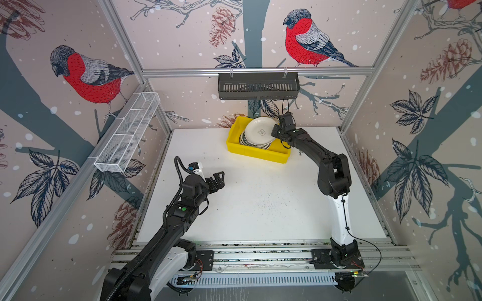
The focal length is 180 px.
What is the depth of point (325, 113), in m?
1.21
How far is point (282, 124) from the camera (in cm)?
82.9
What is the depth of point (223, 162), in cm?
108.3
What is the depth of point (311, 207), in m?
0.90
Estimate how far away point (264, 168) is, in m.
1.05
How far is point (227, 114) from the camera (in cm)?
121.5
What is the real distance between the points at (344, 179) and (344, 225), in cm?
16.7
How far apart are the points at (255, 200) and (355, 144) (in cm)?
73.9
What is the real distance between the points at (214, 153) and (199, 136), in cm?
21.4
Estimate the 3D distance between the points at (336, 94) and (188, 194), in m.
1.00
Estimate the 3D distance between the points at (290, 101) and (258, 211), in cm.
68.8
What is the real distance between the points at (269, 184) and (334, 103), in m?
0.67
